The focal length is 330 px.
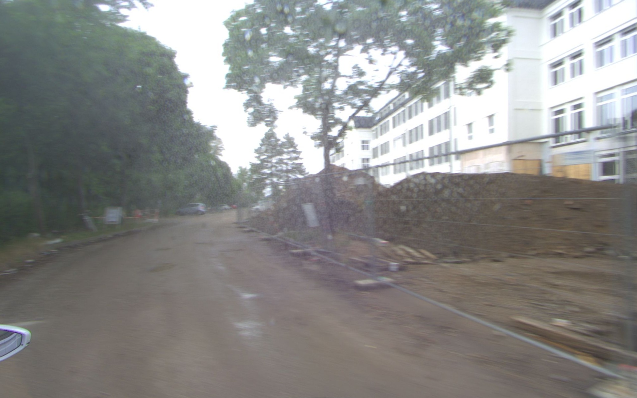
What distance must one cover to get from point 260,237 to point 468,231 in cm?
703

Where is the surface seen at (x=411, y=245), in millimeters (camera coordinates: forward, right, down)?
(9660, 2747, 1162)

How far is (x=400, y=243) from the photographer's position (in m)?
9.98

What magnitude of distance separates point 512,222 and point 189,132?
17535 mm

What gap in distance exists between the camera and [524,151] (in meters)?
28.4

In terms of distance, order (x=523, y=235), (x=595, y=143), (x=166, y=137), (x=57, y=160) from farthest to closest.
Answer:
(x=595, y=143)
(x=166, y=137)
(x=57, y=160)
(x=523, y=235)

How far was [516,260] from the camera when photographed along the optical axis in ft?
25.5

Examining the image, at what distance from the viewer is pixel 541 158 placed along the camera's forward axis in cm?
2866

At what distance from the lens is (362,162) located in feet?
237

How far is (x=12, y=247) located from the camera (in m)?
8.74

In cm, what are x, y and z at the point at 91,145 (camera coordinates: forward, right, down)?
(1413, -988, -249)

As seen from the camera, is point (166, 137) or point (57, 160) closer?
point (57, 160)

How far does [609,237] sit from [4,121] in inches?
673

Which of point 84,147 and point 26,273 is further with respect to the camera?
point 84,147

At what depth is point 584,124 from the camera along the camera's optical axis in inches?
969

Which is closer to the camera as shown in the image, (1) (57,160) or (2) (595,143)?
(1) (57,160)

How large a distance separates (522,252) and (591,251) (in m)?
1.47

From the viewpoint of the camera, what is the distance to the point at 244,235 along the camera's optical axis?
45.2 ft

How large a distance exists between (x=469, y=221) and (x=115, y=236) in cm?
1361

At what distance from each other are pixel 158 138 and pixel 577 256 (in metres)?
17.8

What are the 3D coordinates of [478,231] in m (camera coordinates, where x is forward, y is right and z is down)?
(9.17, 4.49, 0.72)

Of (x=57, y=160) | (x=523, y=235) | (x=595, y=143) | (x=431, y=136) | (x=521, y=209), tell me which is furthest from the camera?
(x=431, y=136)

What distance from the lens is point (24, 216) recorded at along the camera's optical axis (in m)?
11.2
